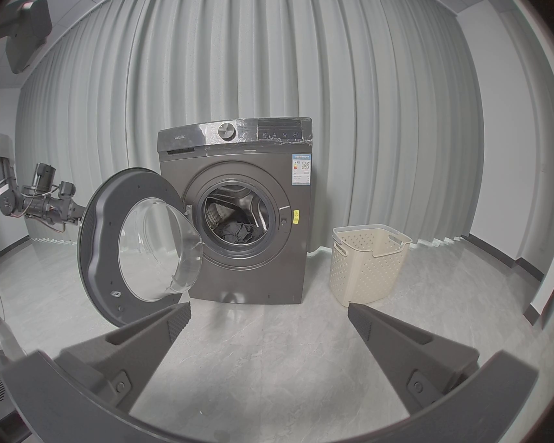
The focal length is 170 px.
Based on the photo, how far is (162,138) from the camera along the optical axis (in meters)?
0.516

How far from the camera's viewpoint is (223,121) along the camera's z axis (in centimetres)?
51.7

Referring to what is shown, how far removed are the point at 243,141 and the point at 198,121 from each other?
67.6 cm

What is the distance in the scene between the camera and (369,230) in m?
0.916

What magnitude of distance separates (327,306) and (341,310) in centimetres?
7.6

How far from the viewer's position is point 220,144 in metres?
0.532

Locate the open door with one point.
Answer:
(103,231)

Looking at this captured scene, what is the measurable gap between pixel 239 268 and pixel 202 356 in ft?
1.324

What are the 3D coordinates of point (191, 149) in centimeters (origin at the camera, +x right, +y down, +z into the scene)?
(-31.0, -26.5, 53.9)

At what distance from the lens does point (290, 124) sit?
0.522 m

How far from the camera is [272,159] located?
1.837 ft

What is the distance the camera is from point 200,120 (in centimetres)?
93.0

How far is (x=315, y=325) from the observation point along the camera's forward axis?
2.256 feet

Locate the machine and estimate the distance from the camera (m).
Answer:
(240, 166), 0.572 m

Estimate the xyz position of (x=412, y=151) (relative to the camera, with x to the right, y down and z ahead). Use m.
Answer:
(1.062, -0.534, 1.044)

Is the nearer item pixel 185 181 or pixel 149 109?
pixel 185 181

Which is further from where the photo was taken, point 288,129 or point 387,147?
point 387,147

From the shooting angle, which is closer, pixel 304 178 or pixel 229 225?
pixel 304 178

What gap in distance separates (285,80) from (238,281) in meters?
1.181
